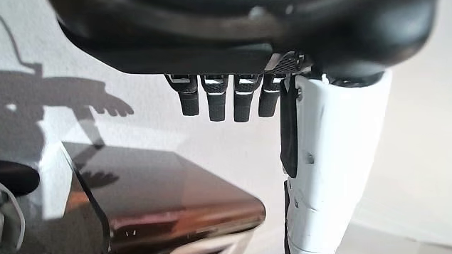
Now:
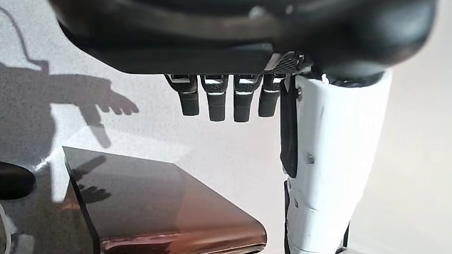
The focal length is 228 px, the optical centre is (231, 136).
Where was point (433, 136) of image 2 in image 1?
[426, 107]
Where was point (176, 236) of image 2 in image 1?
[181, 214]
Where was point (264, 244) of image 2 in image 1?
[263, 219]
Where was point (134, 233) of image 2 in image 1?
[141, 212]
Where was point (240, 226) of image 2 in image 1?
[241, 203]
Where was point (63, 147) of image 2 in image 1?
[63, 142]
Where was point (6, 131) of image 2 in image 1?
[5, 130]
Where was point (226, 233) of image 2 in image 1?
[228, 210]
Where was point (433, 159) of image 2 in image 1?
[427, 130]
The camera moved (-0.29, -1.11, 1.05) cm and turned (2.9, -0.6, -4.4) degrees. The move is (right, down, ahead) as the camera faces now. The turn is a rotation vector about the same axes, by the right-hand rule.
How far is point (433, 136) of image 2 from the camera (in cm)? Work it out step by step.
Same point in image 1: (426, 107)
Lens distortion: small
With the camera's turn undone = (426, 107) rotated by (-2.9, 0.6, 4.4) degrees = (431, 134)
Disparity in x = 431 - 433 = -2 px, too small to triangulate
Estimated depth: about 119.0 cm
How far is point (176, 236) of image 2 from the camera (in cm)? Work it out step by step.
Same point in image 1: (181, 214)
Lens distortion: small
With the camera's turn undone = (181, 214) rotated by (-2.9, 0.6, 4.4) degrees = (176, 223)
Disparity in y = 223 - 236 = -13 px
Pixels from centre = 223 - 136 = 87 px
Depth = (focal length * move down - pixels from centre * move ahead) / disparity = (228 * (-1.11) - 87 * 1.05) / (-13) = (-253.08 - 91.35) / (-13) = -344.43 / (-13) = 26.5 cm
